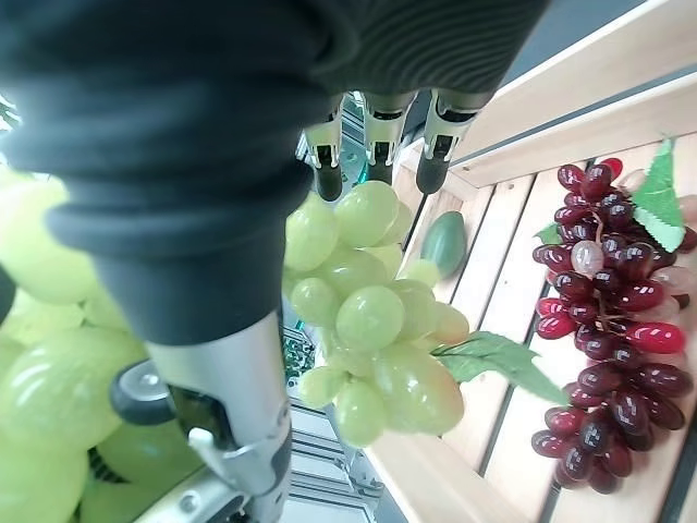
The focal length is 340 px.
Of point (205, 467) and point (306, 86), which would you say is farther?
point (205, 467)

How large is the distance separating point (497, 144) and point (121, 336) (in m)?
0.406

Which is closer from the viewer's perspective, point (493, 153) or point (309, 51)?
point (309, 51)

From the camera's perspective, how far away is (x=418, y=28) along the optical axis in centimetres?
7.2

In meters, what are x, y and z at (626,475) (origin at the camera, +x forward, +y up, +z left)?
(0.220, -0.127, -0.188)

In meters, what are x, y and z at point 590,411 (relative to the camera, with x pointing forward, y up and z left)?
(0.241, -0.093, -0.180)

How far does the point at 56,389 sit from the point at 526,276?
36.6 cm

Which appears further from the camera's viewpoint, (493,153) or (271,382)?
(493,153)

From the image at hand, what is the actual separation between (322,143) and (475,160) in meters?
0.329

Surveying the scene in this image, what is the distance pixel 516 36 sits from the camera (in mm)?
79

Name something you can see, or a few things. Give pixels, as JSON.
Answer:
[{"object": "green leaf", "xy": [658, 196]}]

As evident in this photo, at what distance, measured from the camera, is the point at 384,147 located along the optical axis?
15.8 centimetres

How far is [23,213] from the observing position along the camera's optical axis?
3.53 inches

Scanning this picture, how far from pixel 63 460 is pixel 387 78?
0.132 metres

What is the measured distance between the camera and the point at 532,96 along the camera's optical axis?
31.0cm

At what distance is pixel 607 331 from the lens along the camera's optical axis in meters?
0.243

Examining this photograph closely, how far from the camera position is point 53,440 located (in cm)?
9.0

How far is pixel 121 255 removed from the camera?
6.1 centimetres
